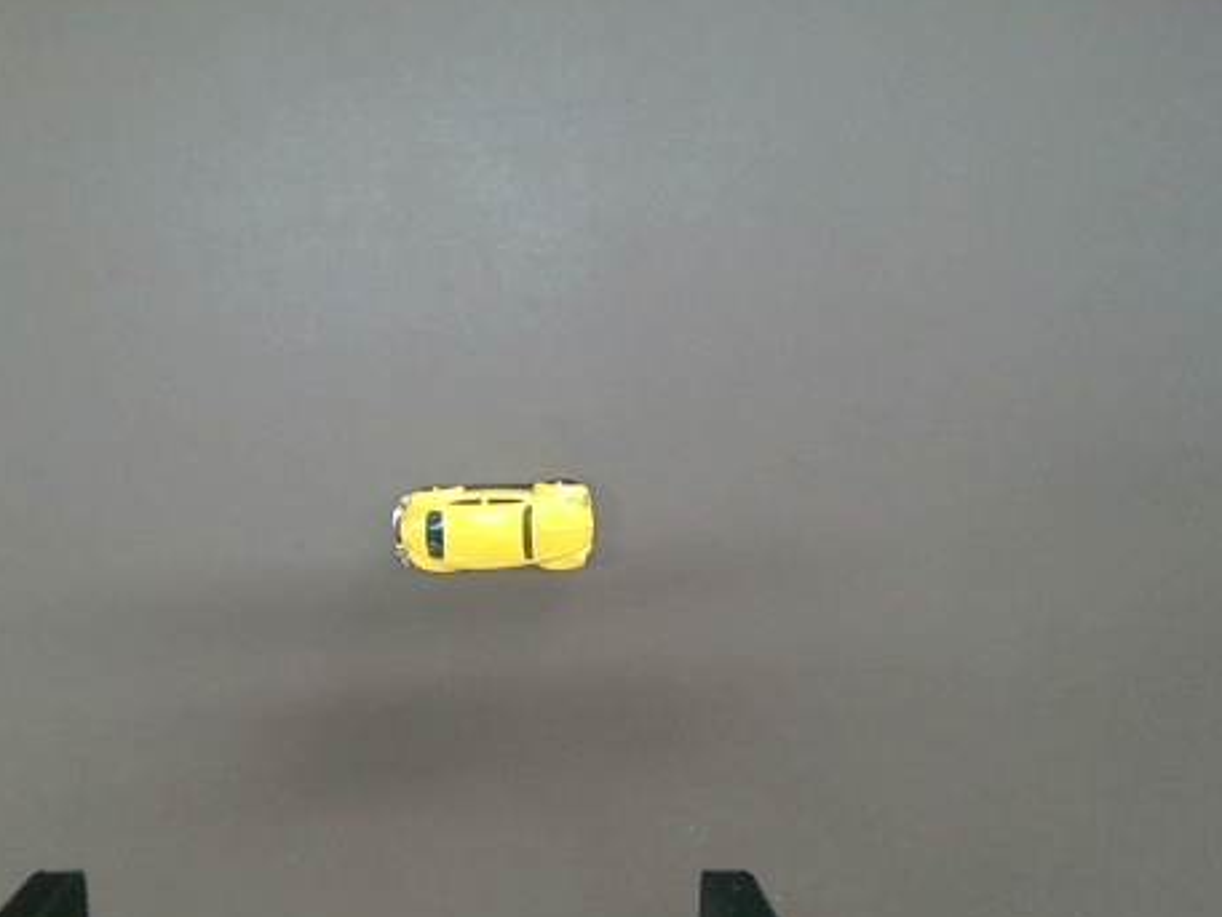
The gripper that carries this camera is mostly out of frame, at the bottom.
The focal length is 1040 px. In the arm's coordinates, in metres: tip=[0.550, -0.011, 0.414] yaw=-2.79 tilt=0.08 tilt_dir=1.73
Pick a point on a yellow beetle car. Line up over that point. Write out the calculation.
Yellow beetle car: at (450, 525)
Where the gripper would land: (456, 479)
Error right in the picture ≈ -0.003 m
Error up in the picture ≈ -0.019 m
Picture right, in the arm's axes = (cos(yaw), sin(yaw)) = (cos(-2.79), sin(-2.79)) = (-0.939, -0.344)
Picture up, in the arm's axes = (-sin(yaw), cos(yaw)) = (0.344, -0.939)
Move = error right * picture right + error up * picture up = -0.003 * (-0.939, -0.344) + (-0.019) * (0.344, -0.939) = (-0.004, 0.019) m
Goal = tip + move = (0.550, -0.011) + (-0.004, 0.019) = (0.546, 0.008) m
Distance to move = sqrt((-0.004)^2 + 0.019^2) = 0.019 m
Lined up before moving (within 0.02 m)? 0.019 < 0.02, so yes
